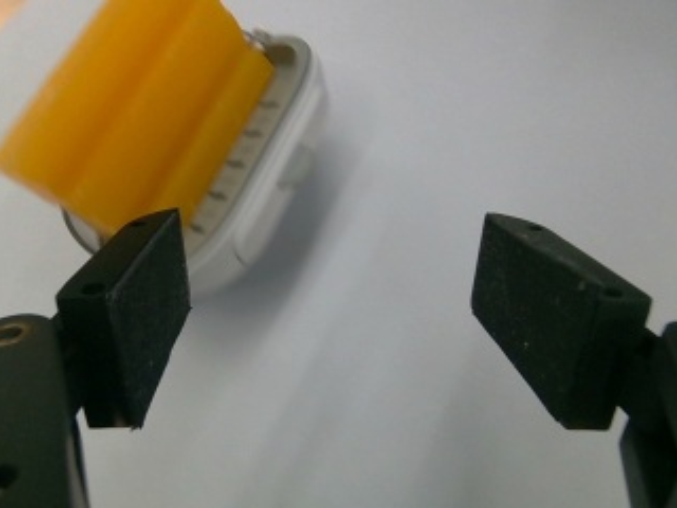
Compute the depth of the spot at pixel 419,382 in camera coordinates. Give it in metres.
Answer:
0.209 m
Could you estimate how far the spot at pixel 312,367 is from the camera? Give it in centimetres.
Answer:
21.1 cm
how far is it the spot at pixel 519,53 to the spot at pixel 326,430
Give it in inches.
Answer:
8.9 in
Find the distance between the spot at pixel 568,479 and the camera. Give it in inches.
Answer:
7.8 in
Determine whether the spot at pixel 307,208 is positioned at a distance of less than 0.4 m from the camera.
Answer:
Yes
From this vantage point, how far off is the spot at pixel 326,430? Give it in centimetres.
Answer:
20.2 cm
